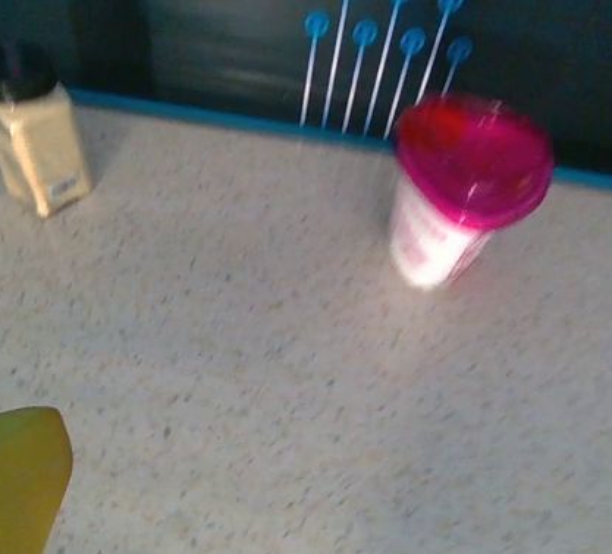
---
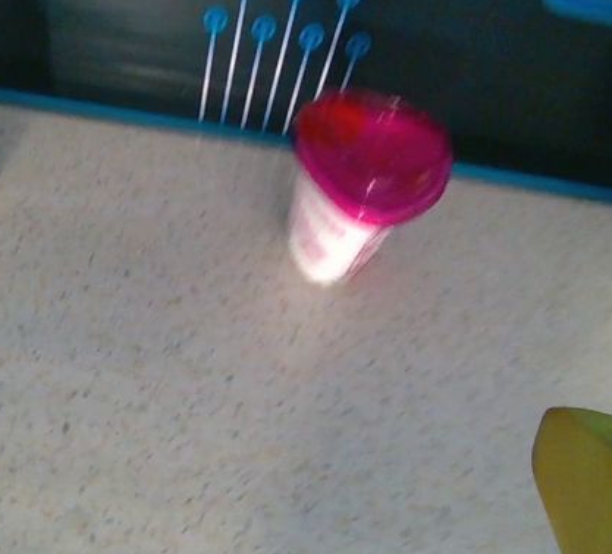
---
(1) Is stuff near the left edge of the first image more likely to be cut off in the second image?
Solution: Yes
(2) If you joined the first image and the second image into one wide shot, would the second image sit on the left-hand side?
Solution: No
